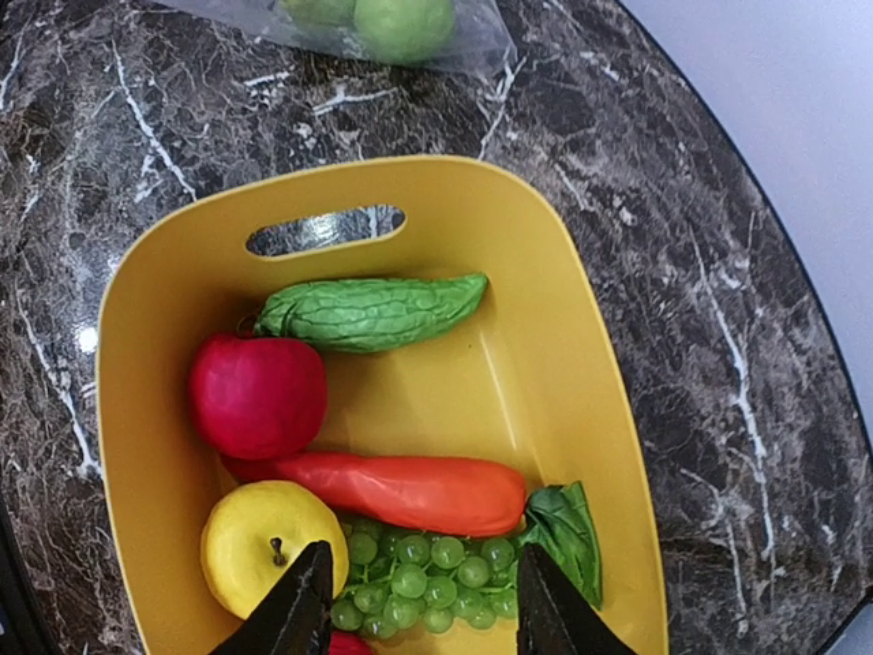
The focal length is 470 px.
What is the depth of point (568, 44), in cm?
37.5
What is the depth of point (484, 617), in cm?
22.7
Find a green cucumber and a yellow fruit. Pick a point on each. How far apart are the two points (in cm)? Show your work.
Green cucumber: pixel (341, 314), depth ~ 25.1 cm
Yellow fruit: pixel (262, 512), depth ~ 19.3 cm
Gap across the image ~ 9.6 cm
Depth gap = 25.1 - 19.3 = 5.8 cm
Total distance = sqrt(gap across the image**2 + depth gap**2) = sqrt(9.6**2 + 5.8**2) = 11.2 cm
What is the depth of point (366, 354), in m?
0.285
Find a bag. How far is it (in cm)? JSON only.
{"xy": [441, 34], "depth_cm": 30.8}
